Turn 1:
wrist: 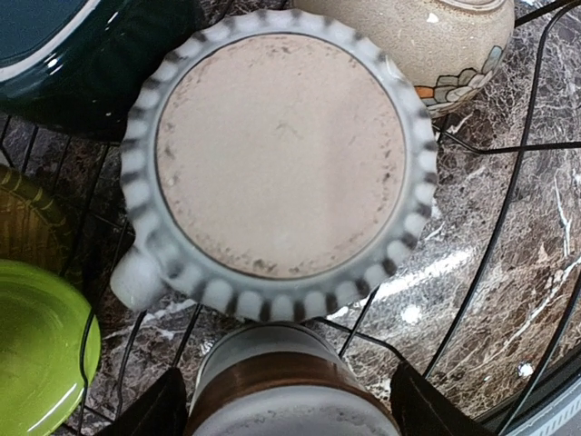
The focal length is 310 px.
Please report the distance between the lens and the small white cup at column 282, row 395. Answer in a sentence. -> The camera is 6.3 centimeters from the small white cup at column 282, row 395.
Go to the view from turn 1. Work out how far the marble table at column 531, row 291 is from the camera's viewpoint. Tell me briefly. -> Maybe 18.5 centimeters.
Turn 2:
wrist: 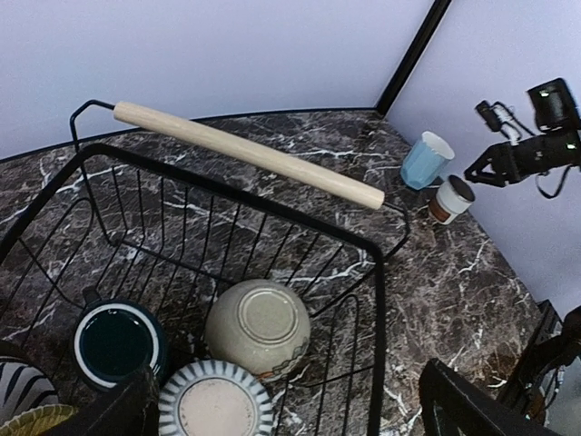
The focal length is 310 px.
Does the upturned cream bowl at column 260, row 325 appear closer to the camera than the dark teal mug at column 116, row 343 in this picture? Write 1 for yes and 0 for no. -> 0
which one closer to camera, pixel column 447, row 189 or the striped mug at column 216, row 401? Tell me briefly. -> The striped mug at column 216, row 401 is closer.
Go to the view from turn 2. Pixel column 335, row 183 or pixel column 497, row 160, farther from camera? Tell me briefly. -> Pixel column 497, row 160, by depth.
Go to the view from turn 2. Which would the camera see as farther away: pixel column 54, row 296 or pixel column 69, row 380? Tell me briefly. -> Farther: pixel column 54, row 296
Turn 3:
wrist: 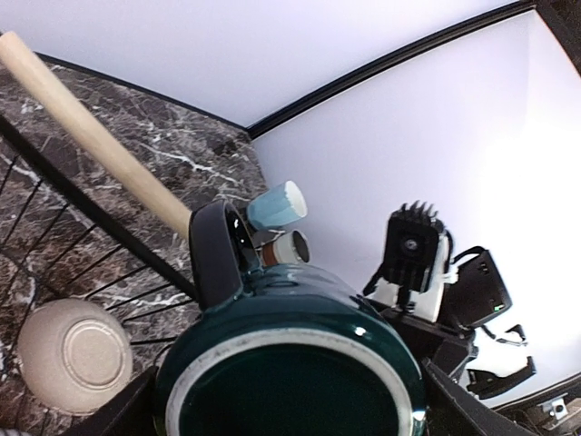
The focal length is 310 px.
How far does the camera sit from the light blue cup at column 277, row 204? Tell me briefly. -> It's about 62.5 centimeters away.
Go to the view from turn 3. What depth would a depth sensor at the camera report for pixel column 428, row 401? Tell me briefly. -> Close to 7.6 centimeters.
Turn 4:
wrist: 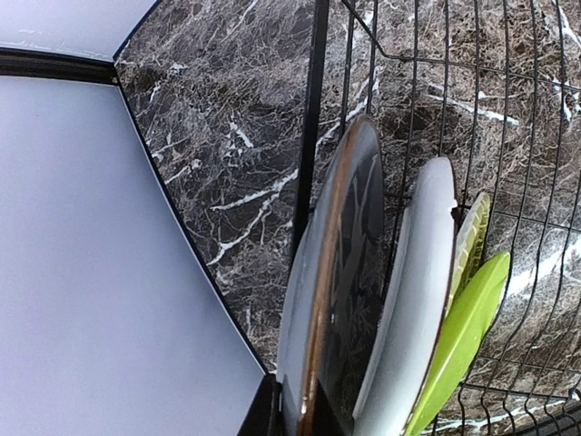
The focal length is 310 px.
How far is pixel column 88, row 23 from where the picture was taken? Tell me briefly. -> 32.6 centimeters from the camera.
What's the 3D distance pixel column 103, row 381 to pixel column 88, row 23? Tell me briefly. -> Straight line: 46.3 centimeters.
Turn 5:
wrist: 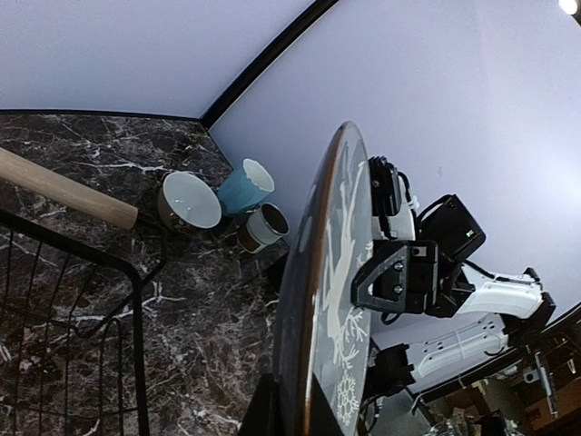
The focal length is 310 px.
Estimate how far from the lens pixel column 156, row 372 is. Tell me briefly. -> Roughly 33.5 centimeters.
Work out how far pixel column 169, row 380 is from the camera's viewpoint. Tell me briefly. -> The depth is 34.1 centimeters.
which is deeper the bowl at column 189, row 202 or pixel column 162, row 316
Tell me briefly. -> Probably the bowl at column 189, row 202.
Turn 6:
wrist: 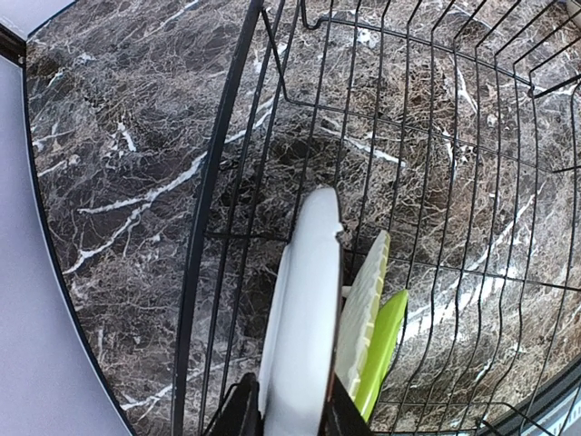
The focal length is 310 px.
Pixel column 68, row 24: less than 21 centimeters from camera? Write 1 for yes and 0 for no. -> 0
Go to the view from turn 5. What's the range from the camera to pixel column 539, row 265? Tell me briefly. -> It's roughly 56.4 centimeters from the lens.
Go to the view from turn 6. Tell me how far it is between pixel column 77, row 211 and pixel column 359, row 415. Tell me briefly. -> Estimated: 32.2 centimeters.
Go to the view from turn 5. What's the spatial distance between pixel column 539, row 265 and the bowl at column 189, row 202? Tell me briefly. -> approx 79.3 centimeters
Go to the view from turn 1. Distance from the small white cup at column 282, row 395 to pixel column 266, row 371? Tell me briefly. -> Around 1.2 centimeters.
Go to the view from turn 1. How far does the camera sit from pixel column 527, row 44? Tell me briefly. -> 16.6 centimeters or so.
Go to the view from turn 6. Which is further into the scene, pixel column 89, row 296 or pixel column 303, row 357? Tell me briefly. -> Pixel column 89, row 296 is the more distant one.
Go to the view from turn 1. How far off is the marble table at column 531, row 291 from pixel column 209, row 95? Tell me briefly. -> About 25.7 centimeters, straight-line.
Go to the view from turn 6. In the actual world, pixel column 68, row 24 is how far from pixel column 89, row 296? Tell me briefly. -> Roughly 35.0 centimeters in a straight line.
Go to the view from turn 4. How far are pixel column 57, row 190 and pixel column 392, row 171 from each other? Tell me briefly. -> I get 36.8 centimeters.
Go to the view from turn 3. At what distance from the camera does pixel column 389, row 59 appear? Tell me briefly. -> 72.8 centimeters.
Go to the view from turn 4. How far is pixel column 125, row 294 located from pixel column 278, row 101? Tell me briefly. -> 27.3 centimeters or so.
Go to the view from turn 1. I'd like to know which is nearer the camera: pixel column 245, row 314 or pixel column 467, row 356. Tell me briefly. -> Pixel column 245, row 314, it seems.
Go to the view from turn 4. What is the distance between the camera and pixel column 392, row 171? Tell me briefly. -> 26.3 centimeters from the camera.
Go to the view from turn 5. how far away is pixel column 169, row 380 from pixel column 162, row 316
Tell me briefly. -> That's roughly 9.0 centimeters.
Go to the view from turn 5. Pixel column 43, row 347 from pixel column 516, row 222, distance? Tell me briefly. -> The distance is about 87.5 centimeters.
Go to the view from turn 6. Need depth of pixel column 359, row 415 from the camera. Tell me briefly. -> 6.4 centimeters or so.
